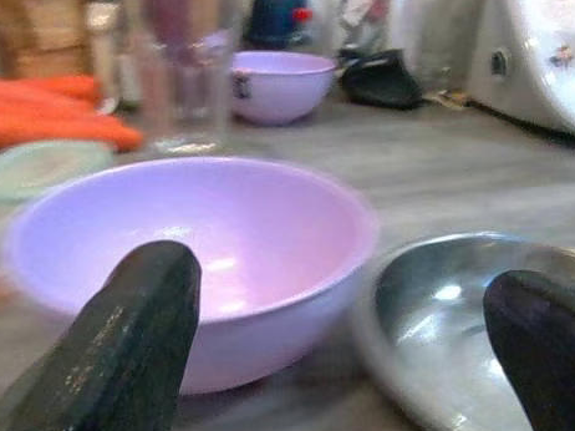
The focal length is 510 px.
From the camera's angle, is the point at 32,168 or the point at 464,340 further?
the point at 32,168

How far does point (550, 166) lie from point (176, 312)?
1.561ft

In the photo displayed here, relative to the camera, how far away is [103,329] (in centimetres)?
6.8

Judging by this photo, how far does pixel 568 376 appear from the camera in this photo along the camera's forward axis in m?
0.073

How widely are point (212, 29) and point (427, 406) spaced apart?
286 mm

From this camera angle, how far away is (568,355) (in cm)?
7.3

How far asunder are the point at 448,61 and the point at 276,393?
2.058 ft

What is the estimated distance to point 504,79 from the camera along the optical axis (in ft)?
1.904

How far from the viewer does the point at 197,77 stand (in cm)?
36.8

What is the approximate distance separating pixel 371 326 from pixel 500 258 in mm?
92

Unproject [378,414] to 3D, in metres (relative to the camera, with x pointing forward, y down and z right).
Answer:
(0.192, 0.078, 0.036)

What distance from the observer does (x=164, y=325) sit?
79mm

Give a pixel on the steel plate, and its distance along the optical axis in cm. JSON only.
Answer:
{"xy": [443, 346], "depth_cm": 21.3}

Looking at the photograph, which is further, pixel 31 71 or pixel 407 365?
pixel 31 71

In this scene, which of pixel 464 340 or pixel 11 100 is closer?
pixel 464 340

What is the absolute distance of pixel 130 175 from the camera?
24.9 centimetres

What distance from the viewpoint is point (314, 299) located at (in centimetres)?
16.2

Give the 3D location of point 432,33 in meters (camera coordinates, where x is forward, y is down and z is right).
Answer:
(0.698, -0.250, 0.200)
